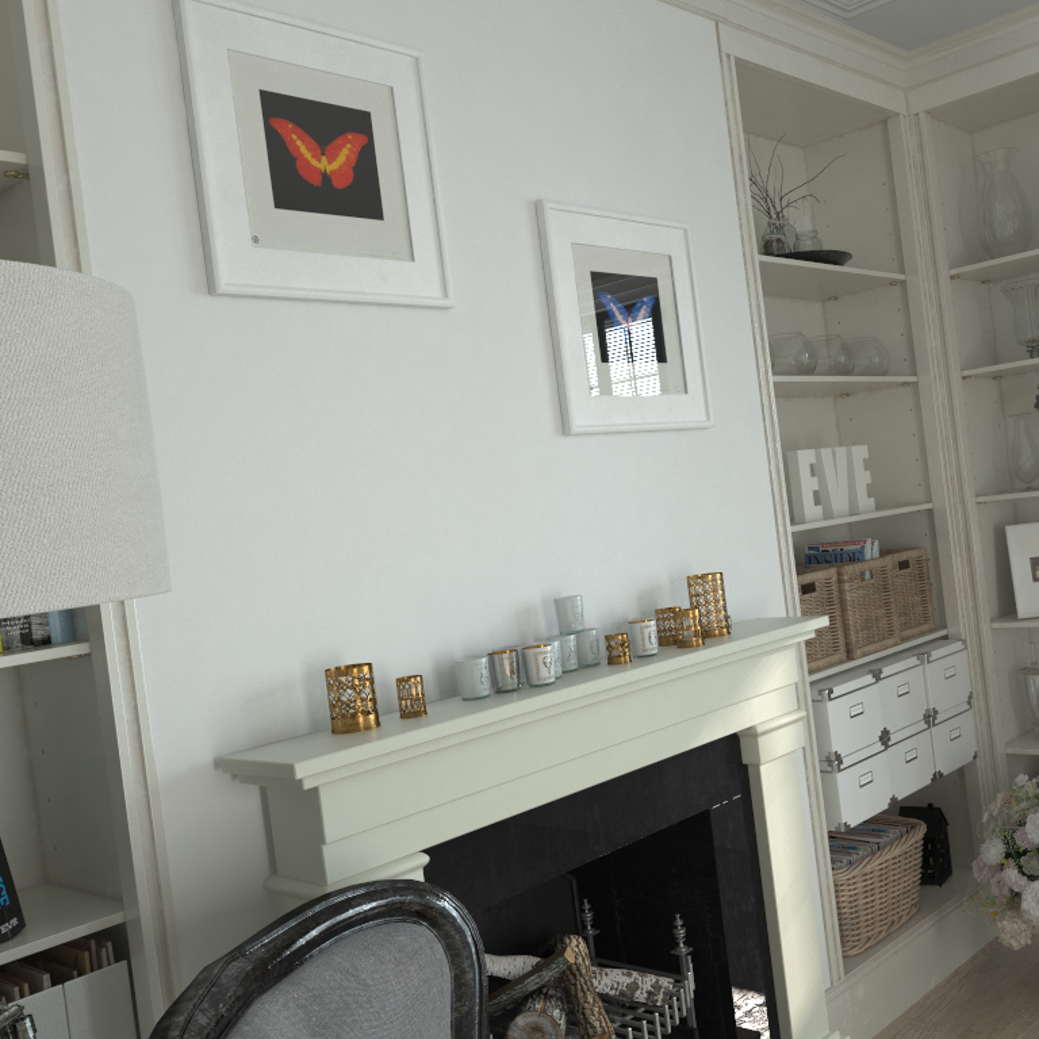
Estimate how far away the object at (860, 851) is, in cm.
357.7
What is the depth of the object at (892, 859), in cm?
364.0
